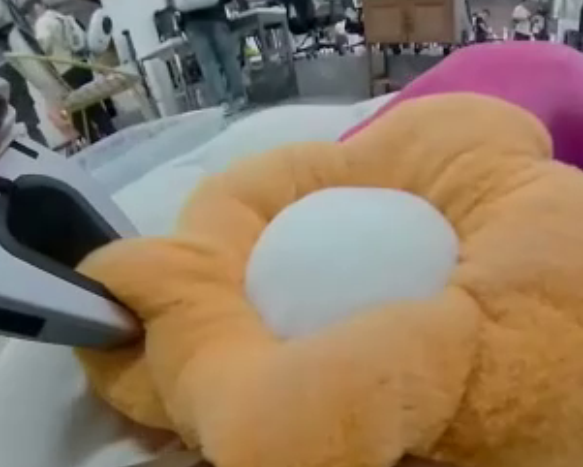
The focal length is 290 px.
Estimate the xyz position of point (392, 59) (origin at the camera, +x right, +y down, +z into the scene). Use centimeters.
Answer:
(76.0, -138.5, 214.3)

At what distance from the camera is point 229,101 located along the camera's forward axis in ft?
8.285

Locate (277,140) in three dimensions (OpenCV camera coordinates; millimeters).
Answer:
(-19, -130, 411)

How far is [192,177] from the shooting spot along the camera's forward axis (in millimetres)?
373

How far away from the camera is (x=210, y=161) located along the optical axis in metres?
0.397

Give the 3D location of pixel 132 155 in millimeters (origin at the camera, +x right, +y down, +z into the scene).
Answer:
(-294, -154, 520)

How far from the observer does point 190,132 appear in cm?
63.0

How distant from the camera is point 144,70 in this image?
332.5cm

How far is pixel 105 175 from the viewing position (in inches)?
18.87

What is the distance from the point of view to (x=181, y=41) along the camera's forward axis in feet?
8.918

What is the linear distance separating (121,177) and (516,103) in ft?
1.894

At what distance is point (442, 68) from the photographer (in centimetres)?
28.4

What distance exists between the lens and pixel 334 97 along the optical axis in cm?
238.8
